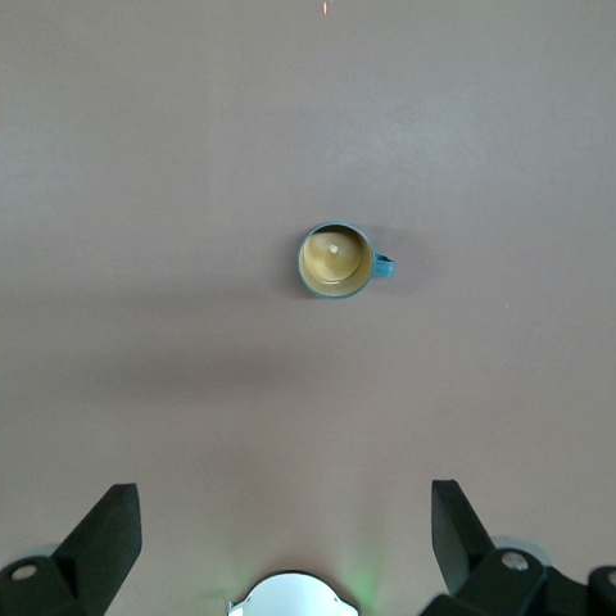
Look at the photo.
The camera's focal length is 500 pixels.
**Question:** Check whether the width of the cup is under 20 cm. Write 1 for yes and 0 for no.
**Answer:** 1

